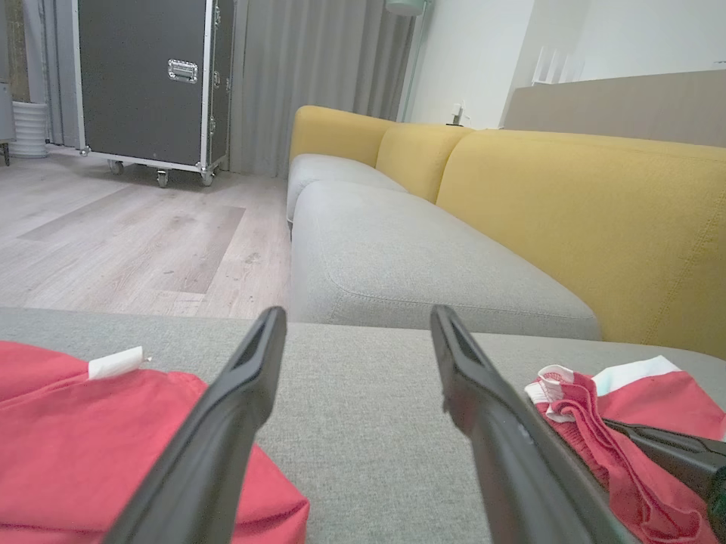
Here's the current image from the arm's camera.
Q: Where along the depth axis is the yellow-backed sofa seen at (628, 211), counting from the camera (m)?
A: 0.75 metres
Q: Which is nearer to the camera, would you say: the spot at pixel (588, 303) or the pale wooden floor seen at (61, 242)?
A: the spot at pixel (588, 303)
Q: Okay, the spot at pixel (577, 440) versus the black wheeled case seen at (144, 75): which one's closer to the camera?
A: the spot at pixel (577, 440)
Q: For my depth test, please say which of the spot at pixel (4, 69) and the spot at pixel (674, 159) is the farther object.
A: the spot at pixel (4, 69)
